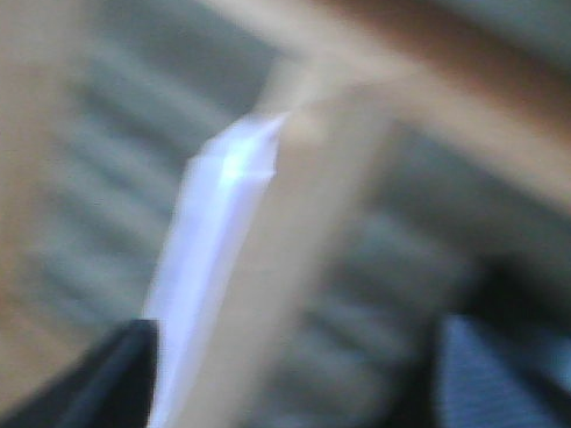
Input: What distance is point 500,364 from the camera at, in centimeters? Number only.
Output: 9.7
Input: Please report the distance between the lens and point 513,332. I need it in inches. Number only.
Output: 21.3
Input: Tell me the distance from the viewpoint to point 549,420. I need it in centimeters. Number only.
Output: 8.0
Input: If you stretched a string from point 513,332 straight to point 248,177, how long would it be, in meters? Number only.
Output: 0.396
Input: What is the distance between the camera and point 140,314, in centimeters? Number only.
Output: 72.2
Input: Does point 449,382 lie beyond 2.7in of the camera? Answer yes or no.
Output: Yes
